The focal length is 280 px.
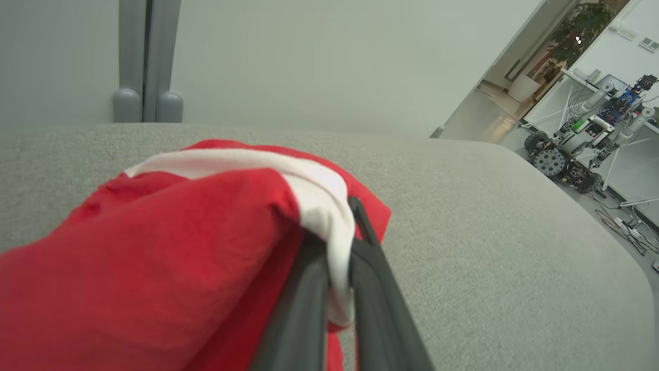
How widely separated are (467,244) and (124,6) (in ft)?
1.830

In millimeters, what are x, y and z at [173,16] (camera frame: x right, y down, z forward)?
(-243, -263, 424)

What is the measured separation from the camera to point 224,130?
29.5cm

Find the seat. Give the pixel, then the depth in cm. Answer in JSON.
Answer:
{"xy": [508, 232], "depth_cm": 37.3}

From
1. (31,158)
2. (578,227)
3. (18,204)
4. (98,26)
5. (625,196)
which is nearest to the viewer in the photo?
(18,204)

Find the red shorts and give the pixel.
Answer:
(135, 261)

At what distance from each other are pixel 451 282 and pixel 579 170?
2.476 m

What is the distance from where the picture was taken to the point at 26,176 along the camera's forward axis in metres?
0.179

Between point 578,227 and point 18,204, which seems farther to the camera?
point 578,227

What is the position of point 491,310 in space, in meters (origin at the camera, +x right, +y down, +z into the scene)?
(0.149, 0.115, 0.257)

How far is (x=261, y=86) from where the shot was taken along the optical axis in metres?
0.590

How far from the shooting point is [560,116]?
287.6cm

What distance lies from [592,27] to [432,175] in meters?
4.217

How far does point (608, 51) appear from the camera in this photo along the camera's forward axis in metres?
2.623

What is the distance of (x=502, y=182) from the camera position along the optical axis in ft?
1.645

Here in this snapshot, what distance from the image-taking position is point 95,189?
0.618 ft

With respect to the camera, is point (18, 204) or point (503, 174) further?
point (503, 174)

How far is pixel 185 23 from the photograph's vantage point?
1.436 feet

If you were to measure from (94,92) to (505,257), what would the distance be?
2.126 ft
